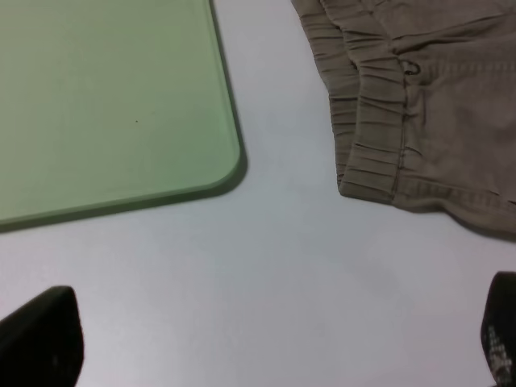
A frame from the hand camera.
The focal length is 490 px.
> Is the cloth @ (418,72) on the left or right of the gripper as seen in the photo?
right
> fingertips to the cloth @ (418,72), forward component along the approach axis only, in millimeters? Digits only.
343
